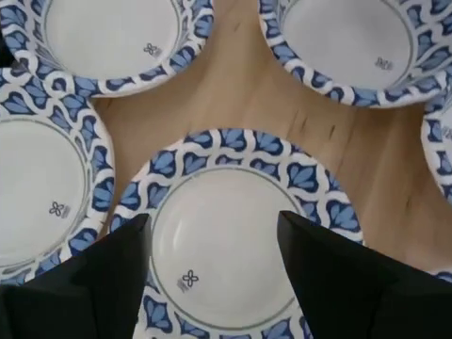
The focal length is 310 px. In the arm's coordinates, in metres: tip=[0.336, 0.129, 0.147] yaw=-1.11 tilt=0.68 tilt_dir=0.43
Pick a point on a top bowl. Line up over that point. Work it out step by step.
Top bowl: pixel (103, 47)
Going straight down, the gripper lands at: (193, 256)
Gap right in the image ≈ -0.089 m
Gap up in the image ≈ 0.199 m
Image right, in the arm's axes = (cos(yaw), sin(yaw)) = (cos(-1.11), sin(-1.11)) = (0.445, -0.896)
Image up, in the arm's axes = (-sin(yaw), cos(yaw)) = (0.896, 0.445)
Move = gap right × image right + gap up × image up = -0.089 × (0.445, -0.896) + 0.199 × (0.896, 0.445) = (0.139, 0.168) m
Target = tip + move = (0.336, 0.129) + (0.139, 0.168) = (0.475, 0.297) m
Distance to move = √(0.139² + 0.168²) = 0.218 m
Lined up before the move (within 0.02 m)? 0.218 ≥ 0.02, so no
